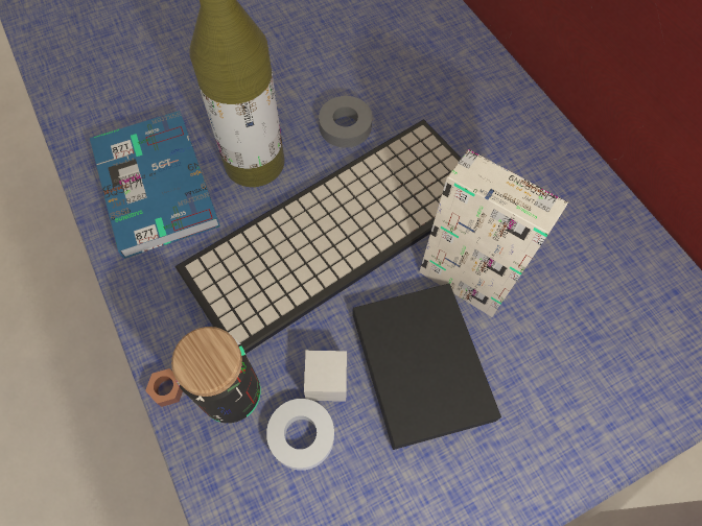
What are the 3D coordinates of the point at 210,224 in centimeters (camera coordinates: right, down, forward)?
(-16.5, -4.5, 67.7)

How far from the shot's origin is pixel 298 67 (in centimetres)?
79.3

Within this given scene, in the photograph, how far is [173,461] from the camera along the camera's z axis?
569mm

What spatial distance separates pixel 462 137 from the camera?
2.446ft

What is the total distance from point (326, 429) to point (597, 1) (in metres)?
0.638

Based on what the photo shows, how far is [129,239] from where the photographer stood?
0.653 m

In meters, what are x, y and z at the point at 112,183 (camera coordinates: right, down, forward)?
(-0.286, -0.096, 0.685)

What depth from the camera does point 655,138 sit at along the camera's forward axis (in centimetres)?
77.8

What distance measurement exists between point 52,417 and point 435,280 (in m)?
1.032

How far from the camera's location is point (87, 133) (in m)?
0.741

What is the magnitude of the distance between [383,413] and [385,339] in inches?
2.93

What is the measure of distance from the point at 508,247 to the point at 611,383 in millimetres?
212

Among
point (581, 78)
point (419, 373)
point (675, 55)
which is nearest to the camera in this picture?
point (419, 373)

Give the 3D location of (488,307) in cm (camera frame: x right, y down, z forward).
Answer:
(14.6, 4.7, 62.7)

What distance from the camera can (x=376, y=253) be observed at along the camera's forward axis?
25.73 inches

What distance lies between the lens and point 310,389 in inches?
22.11

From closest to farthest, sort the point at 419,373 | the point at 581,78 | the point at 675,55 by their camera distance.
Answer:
the point at 419,373, the point at 675,55, the point at 581,78

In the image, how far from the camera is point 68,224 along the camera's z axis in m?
1.484

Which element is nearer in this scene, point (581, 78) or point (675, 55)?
point (675, 55)

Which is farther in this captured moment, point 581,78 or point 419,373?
point 581,78

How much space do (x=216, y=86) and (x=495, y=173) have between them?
27.3 cm

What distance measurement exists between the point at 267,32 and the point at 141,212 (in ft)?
1.092
